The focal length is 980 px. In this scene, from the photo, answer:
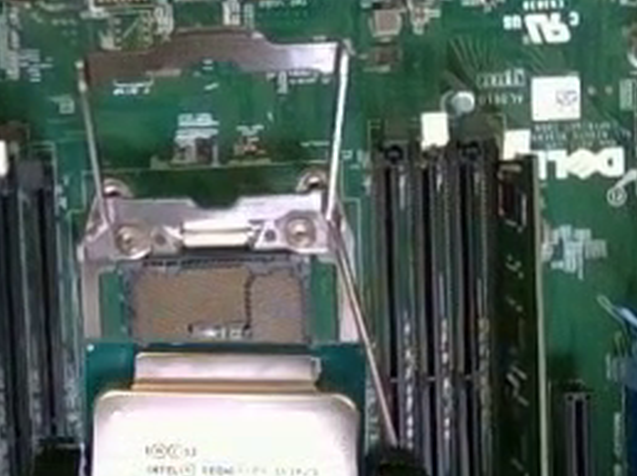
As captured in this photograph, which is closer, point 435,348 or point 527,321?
point 527,321

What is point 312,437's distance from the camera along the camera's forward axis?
14.3 cm

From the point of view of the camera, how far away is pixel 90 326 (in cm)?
26.7

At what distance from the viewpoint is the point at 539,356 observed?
251 mm

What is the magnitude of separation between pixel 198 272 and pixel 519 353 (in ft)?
0.282

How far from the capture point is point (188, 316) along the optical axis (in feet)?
0.882

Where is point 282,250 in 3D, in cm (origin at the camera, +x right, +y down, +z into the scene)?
(-1.0, 0.3, 26.7)

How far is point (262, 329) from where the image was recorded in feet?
0.890

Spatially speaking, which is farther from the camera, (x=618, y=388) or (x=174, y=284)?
(x=618, y=388)

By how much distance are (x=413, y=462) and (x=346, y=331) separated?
12.8 centimetres

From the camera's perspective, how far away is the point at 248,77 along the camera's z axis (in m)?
0.267

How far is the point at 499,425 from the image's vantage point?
0.921 feet

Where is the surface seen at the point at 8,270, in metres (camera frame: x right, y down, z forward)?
(-0.085, 0.009, 0.260)

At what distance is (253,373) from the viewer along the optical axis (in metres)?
0.150

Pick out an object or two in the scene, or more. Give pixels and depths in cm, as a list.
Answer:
- cpu socket (220, 289): 26.8 cm

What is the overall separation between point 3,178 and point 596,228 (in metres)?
0.163

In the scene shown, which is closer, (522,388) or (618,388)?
(522,388)

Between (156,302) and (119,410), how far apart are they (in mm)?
129
